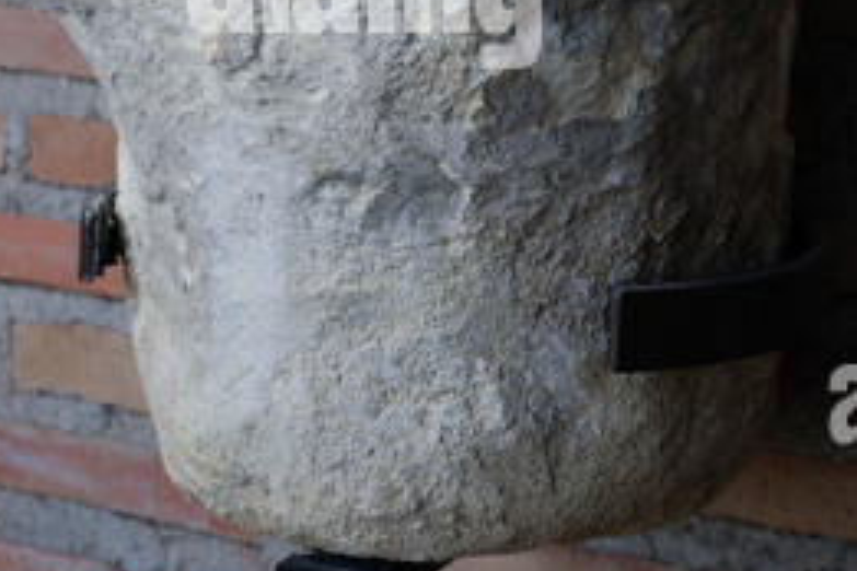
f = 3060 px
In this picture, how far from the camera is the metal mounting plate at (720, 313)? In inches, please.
59.1 inches from the camera.
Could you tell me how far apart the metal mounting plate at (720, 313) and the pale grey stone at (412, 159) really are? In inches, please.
They're about 6.9 inches apart.
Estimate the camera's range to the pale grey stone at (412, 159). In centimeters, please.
About 146.1 centimeters from the camera.
